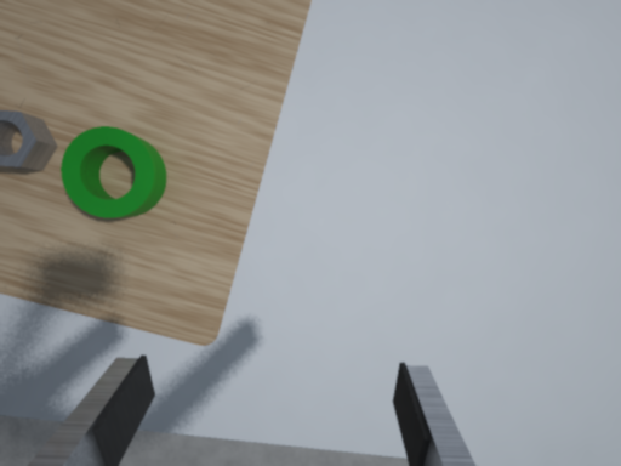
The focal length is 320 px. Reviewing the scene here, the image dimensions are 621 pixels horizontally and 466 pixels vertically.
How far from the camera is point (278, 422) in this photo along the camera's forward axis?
22.4 cm

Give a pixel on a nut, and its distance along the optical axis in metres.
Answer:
(33, 142), 0.187 metres

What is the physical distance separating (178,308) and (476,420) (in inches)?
8.88

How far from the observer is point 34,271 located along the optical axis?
0.685 ft

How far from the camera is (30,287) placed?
209mm

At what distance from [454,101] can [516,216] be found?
9.0 cm

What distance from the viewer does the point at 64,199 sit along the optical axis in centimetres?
20.7

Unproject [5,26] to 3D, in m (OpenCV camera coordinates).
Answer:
(-0.190, -0.129, 0.198)

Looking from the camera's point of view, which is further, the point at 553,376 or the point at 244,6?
the point at 553,376

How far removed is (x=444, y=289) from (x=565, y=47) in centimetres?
18.3

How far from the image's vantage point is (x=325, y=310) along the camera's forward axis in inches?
8.67

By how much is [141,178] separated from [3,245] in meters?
0.109

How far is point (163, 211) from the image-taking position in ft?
0.688

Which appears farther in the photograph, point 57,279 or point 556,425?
point 556,425

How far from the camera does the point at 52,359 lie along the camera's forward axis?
0.705ft

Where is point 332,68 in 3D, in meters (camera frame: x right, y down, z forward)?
(0.015, -0.108, 0.210)

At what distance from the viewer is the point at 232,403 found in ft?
0.728
